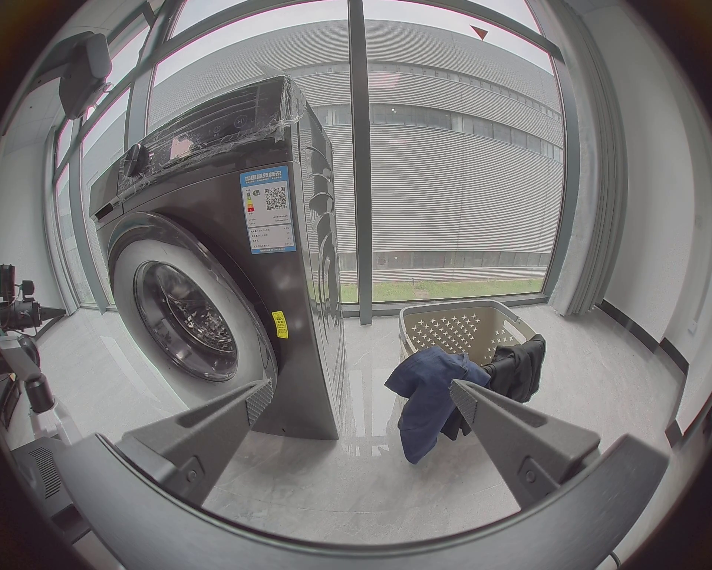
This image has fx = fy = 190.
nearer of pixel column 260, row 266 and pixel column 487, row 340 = pixel column 260, row 266
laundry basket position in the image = column 452, row 329
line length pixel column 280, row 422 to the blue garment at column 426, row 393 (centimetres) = 41.0
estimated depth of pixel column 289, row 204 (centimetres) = 22.2
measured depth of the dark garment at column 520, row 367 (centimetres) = 35.4
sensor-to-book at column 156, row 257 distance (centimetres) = not visible
